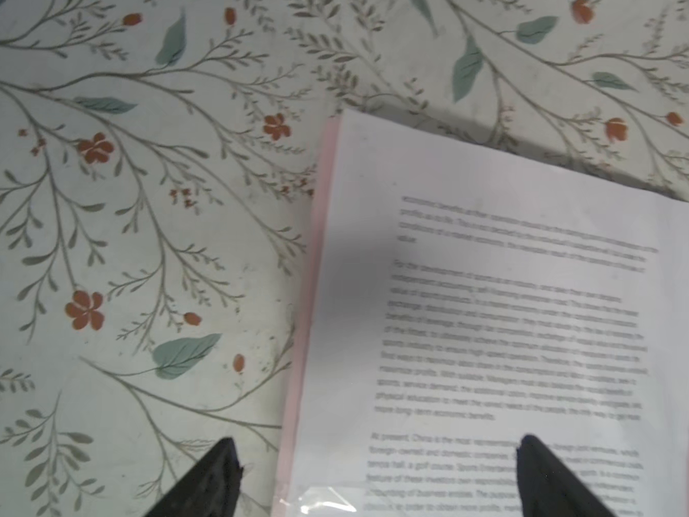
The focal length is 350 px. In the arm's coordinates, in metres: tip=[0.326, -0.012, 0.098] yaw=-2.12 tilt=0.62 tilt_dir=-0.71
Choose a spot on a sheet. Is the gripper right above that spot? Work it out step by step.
Sheet: pixel (513, 298)
Going straight down, the gripper lands at: (355, 395)
Error right in the image: about 0.085 m
Error up in the image: about 0.044 m
Image right, in the arm's axes = (cos(yaw), sin(yaw)) = (cos(-2.12), sin(-2.12)) = (-0.522, -0.853)
Image up, in the arm's axes = (-sin(yaw), cos(yaw)) = (0.853, -0.522)
Move = error right * image right + error up * image up = 0.085 * (-0.522, -0.853) + 0.044 * (0.853, -0.522) = (-0.007, -0.095) m
Target = tip + move = (0.326, -0.012) + (-0.007, -0.095) = (0.319, -0.107) m
Length of the move = sqrt((-0.007)^2 + (-0.095)^2) = 0.095 m
Lined up (within 0.02 m)? 0.095 >= 0.02, so no
